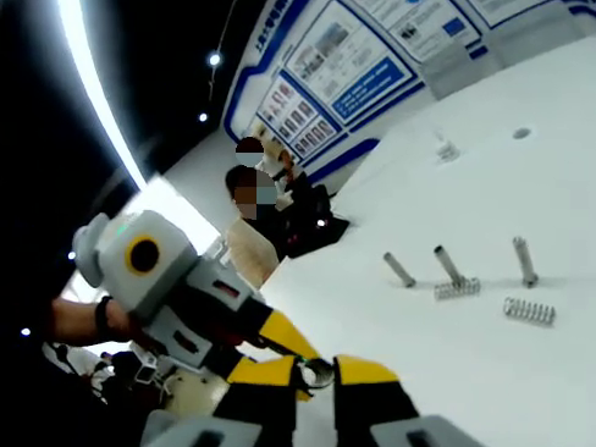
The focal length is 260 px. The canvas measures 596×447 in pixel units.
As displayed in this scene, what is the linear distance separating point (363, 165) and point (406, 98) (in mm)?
1628

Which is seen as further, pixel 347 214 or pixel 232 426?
pixel 347 214

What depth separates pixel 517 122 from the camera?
0.332 m

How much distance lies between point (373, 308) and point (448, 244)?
13.4cm

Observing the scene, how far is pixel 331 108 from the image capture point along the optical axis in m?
2.728

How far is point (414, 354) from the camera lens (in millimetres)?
213

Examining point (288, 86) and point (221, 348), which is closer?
point (221, 348)

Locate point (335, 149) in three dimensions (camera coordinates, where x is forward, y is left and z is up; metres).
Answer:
(3.239, -0.477, 0.973)

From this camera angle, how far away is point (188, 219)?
4232mm

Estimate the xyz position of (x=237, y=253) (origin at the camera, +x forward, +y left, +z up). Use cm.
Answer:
(110.2, 26.7, -13.0)

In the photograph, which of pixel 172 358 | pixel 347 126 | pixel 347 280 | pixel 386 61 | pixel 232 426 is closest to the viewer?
pixel 232 426

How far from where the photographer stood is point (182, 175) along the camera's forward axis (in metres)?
4.303

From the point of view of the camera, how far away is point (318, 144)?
3384 mm

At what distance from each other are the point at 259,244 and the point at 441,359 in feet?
3.142

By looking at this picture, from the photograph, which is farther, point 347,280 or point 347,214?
point 347,214

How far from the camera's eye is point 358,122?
2.651 metres

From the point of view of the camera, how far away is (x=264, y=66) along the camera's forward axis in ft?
9.140

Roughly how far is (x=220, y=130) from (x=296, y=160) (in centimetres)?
192.1

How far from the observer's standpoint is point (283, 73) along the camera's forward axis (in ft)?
8.902

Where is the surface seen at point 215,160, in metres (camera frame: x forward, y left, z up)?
(4.615, 1.579, 1.203)

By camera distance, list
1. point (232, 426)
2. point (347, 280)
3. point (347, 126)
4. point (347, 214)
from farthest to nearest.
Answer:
point (347, 126), point (347, 214), point (347, 280), point (232, 426)

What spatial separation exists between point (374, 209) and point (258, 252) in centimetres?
63.5

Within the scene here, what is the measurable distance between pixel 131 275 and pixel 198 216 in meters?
4.499
